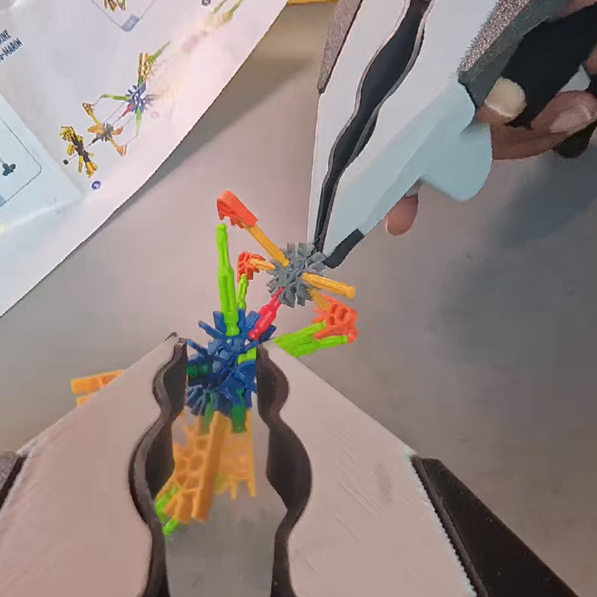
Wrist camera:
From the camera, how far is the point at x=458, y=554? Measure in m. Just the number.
0.076
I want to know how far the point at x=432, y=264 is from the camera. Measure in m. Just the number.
0.287
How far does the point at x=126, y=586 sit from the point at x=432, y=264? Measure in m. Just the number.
0.243
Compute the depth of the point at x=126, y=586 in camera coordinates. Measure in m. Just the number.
0.064
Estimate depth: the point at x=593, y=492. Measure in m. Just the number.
0.201
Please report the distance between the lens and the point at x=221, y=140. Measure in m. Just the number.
0.396
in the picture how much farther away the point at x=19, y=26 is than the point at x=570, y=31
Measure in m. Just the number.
0.172
